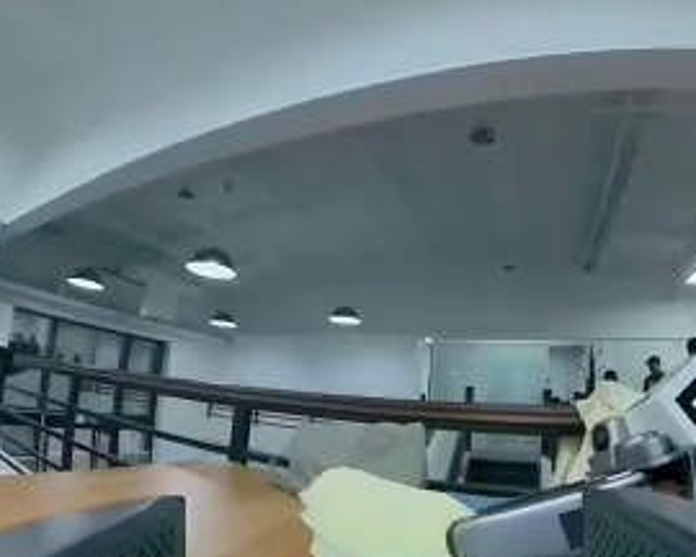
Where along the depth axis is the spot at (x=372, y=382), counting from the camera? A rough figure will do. 569 cm.
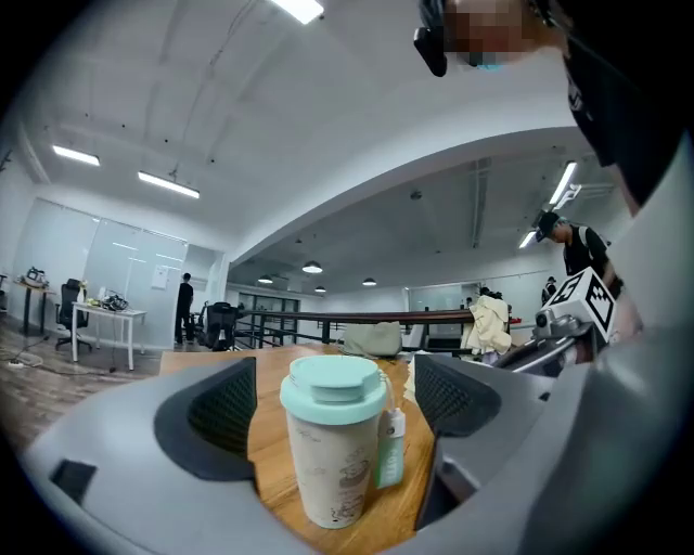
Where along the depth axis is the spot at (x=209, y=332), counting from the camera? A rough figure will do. 197 cm.
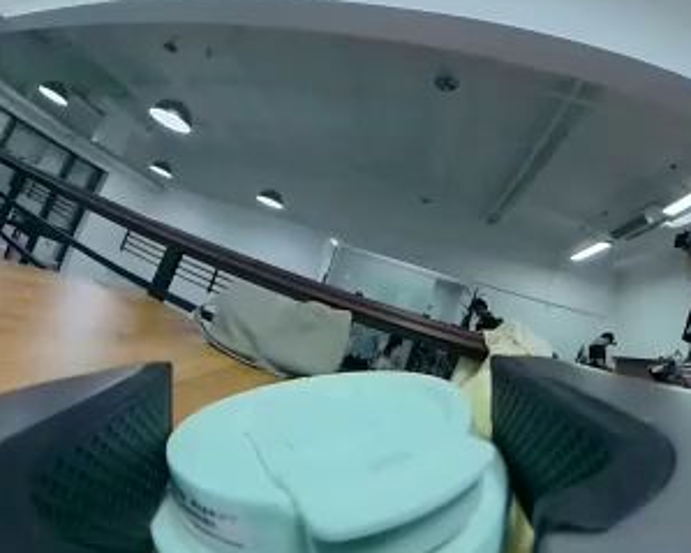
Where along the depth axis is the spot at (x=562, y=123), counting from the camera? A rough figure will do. 308 cm.
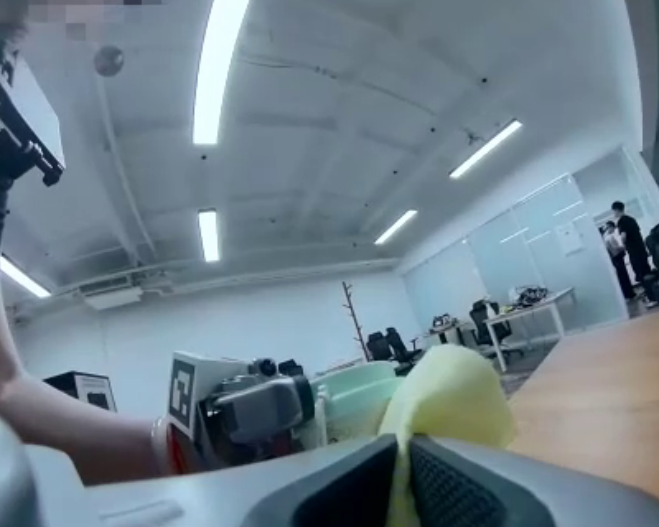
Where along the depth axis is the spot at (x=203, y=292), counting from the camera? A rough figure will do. 485 cm.
